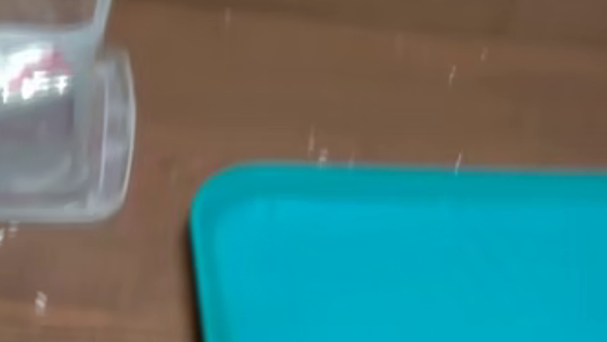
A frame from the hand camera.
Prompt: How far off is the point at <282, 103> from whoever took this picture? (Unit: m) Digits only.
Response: 0.442

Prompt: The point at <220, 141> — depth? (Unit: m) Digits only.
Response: 0.387

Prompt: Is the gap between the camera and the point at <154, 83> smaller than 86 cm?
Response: Yep.

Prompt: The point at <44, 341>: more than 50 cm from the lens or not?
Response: Nope.

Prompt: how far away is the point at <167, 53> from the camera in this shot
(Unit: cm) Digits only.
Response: 46.9

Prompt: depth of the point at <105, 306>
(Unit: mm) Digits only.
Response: 261

